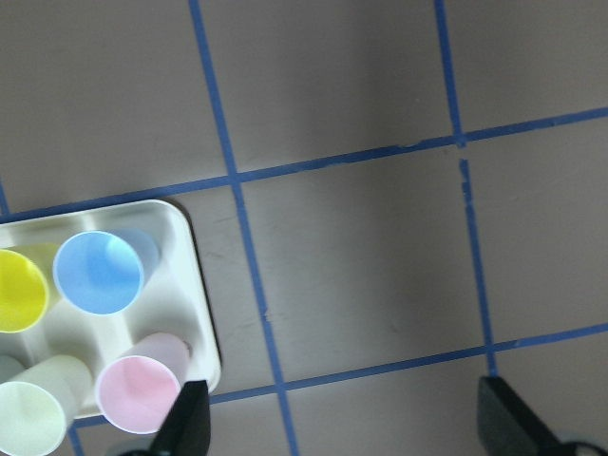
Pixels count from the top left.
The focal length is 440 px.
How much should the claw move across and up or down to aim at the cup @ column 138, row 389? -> left 17.5 centimeters, down 12.4 centimeters
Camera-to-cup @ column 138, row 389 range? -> approximately 42.1 centimeters
